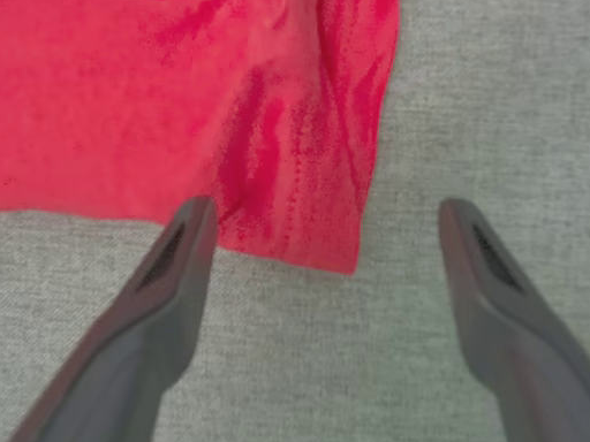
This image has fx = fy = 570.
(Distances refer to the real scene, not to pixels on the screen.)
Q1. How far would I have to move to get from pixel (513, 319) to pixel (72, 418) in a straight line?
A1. The distance is about 2.3 inches.

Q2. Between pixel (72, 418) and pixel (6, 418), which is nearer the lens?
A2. The closer one is pixel (72, 418).

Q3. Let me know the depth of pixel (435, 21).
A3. 5.5 inches from the camera.

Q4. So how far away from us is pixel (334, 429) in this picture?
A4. It's roughly 5.9 inches from the lens.

